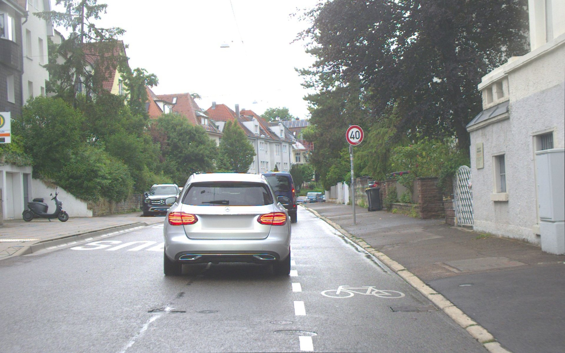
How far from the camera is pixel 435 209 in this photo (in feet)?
95.3

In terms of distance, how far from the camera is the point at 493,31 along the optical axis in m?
21.7

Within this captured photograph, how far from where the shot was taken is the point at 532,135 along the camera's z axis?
16.4 metres

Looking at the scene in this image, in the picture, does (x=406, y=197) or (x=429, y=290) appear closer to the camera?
(x=429, y=290)

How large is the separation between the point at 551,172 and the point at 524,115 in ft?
9.57

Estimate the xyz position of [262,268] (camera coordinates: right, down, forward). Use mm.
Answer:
(-237, 1222, 13007)

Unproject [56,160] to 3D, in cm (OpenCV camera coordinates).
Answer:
(-1093, -60, 4909)

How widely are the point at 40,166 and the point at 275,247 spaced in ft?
123

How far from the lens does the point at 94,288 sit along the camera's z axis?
40.8 feet

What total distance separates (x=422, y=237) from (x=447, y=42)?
475cm

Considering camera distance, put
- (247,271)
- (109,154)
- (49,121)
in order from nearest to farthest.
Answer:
(247,271), (49,121), (109,154)

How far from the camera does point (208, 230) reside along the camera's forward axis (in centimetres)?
1298

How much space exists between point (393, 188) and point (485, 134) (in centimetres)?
1942

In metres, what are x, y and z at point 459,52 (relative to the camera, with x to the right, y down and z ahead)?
(4.22, -2.81, 23.76)

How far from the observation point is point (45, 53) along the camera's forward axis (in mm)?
60069

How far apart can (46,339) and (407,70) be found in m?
15.5

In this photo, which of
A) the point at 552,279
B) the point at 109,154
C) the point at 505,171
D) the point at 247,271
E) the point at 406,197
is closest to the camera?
the point at 552,279

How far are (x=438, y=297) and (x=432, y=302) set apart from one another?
0.29 ft

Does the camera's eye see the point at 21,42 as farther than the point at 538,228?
Yes

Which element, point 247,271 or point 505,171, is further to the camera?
point 505,171

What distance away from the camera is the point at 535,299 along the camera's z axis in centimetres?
1017

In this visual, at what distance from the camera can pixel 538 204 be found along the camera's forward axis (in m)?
16.1

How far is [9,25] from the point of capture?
52.2m
